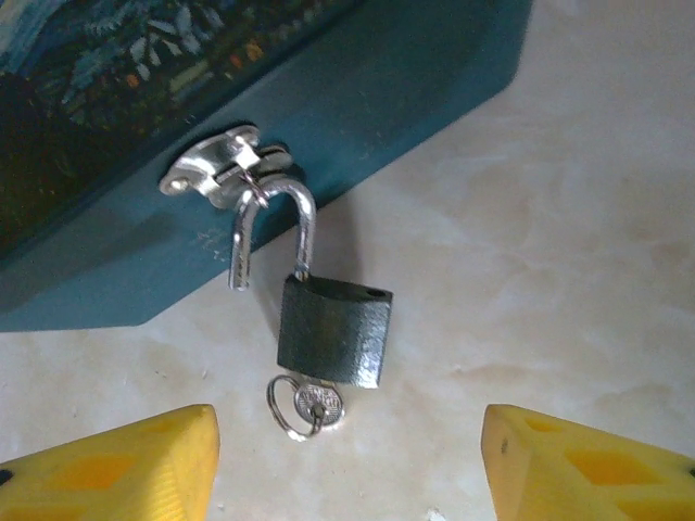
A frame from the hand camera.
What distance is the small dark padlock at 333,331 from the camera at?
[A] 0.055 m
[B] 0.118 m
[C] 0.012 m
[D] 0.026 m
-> B
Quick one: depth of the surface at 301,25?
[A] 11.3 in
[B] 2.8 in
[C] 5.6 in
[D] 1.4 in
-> B
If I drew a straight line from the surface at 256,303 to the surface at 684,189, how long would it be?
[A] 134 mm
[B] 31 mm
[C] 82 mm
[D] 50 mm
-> A
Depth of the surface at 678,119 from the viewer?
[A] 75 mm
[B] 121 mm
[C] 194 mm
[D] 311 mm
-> B
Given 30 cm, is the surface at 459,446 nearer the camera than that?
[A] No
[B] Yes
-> B
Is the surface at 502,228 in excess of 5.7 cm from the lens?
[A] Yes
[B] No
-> A
